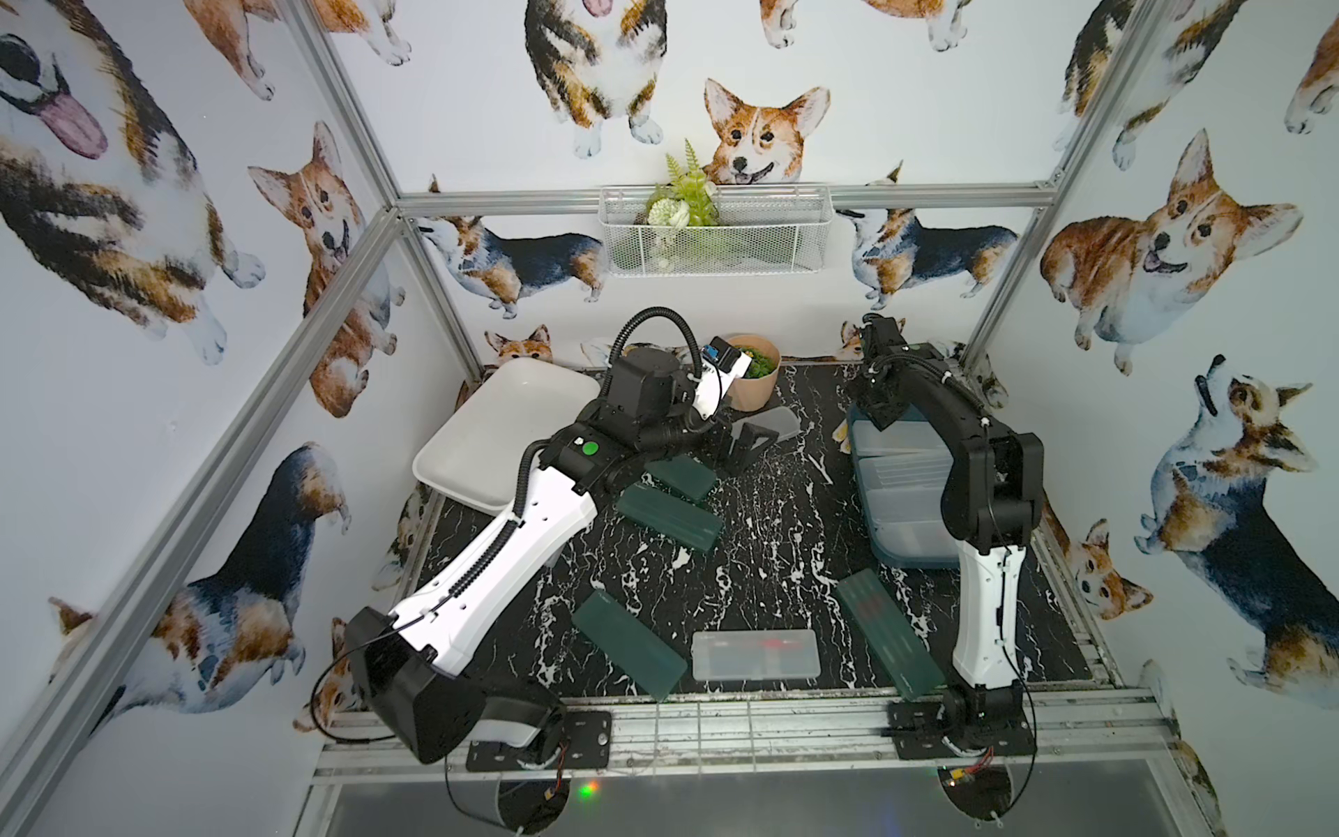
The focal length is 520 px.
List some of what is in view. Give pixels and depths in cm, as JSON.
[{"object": "clear pencil case top", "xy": [782, 421], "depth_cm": 113.6}, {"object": "clear case with red pen", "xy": [779, 654], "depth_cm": 82.4}]
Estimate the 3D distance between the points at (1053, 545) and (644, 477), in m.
0.805
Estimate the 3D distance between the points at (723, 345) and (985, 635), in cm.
48.0
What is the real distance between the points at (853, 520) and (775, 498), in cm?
15.1
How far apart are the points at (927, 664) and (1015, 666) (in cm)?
17.5
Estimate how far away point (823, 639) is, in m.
0.845
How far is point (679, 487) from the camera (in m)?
1.020
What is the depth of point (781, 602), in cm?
88.4
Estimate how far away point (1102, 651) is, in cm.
86.9
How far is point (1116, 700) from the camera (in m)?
0.799
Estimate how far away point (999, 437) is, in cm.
61.0
